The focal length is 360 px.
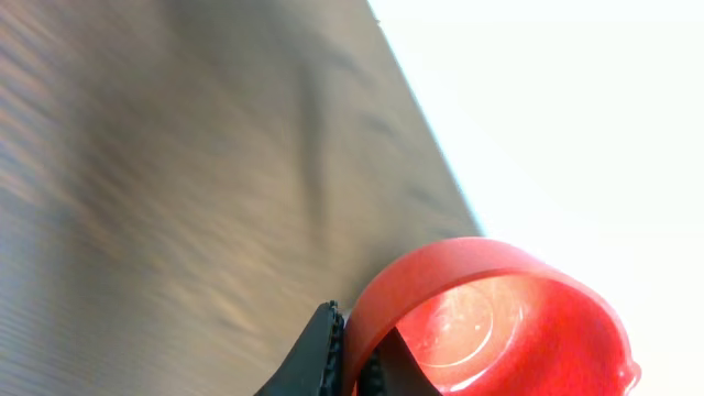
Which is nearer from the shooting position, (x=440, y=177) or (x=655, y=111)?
(x=655, y=111)

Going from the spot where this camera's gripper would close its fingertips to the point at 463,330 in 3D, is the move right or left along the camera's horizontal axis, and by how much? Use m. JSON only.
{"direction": "right", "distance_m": 0.034}

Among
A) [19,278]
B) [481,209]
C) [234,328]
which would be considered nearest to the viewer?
[19,278]

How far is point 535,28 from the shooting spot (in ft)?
1.054

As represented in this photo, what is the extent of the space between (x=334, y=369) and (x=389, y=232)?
0.370m

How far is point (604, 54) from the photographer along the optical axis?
1.011 ft

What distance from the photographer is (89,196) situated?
0.733ft

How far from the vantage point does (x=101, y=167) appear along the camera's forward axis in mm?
227

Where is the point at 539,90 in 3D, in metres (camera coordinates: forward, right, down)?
(0.366, 0.190, -0.111)

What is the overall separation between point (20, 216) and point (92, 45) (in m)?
0.110

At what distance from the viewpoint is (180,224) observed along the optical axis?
263 millimetres

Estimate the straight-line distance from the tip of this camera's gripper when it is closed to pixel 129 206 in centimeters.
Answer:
21.0

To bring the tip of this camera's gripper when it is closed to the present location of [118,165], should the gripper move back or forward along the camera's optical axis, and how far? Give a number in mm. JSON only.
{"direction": "forward", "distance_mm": 138}

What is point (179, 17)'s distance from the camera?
25.4 cm

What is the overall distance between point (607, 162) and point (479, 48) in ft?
0.623

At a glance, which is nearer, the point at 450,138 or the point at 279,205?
the point at 279,205

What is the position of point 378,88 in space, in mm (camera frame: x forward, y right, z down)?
(408, 28, -126)

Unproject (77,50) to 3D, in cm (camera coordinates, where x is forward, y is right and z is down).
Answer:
(21.5, -16.9, -9.0)

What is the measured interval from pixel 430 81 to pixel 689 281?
0.427 meters

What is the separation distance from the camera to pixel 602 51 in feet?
1.007

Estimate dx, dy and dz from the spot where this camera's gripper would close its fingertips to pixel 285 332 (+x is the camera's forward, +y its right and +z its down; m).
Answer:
(0.240, -0.064, 0.092)

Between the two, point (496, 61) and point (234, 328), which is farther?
point (496, 61)

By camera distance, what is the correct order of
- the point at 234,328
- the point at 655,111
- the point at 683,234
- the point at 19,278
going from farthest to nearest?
the point at 683,234 > the point at 655,111 > the point at 234,328 > the point at 19,278

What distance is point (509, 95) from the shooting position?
1.272 feet

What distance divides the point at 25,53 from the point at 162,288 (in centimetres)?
16.4

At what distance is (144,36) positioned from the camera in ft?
0.785

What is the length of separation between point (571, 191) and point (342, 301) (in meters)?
0.316
